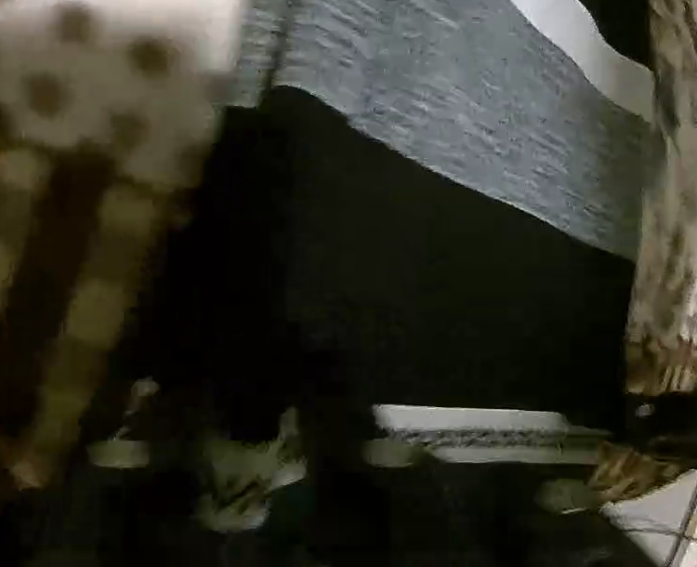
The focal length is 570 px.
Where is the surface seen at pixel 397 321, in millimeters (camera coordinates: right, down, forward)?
(14, 11, 165)

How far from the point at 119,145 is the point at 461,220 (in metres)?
0.108

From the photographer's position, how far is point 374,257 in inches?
6.25

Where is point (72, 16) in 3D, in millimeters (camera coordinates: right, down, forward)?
(-59, -57, 103)

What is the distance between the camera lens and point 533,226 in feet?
0.671

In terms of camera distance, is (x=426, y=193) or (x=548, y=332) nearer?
(x=426, y=193)

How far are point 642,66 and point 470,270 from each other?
17.9 centimetres

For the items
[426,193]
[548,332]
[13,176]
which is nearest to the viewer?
[13,176]

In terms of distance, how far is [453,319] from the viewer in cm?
17.8

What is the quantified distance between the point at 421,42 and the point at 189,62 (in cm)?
7.6

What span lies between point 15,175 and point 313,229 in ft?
0.243

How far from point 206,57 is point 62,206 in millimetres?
49

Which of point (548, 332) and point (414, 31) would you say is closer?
point (414, 31)

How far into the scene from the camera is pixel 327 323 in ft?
0.493

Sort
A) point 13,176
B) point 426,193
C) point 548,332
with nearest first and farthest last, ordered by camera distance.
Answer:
point 13,176
point 426,193
point 548,332

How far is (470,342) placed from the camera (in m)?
0.183

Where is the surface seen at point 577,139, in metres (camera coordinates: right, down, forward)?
(0.099, -0.056, 0.224)

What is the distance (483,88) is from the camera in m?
0.183

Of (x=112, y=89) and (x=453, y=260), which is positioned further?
(x=453, y=260)

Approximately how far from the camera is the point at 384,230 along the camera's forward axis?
0.160 meters

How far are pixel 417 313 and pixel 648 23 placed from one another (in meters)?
0.231

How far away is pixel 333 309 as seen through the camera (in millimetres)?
151

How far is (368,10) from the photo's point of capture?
0.484 feet
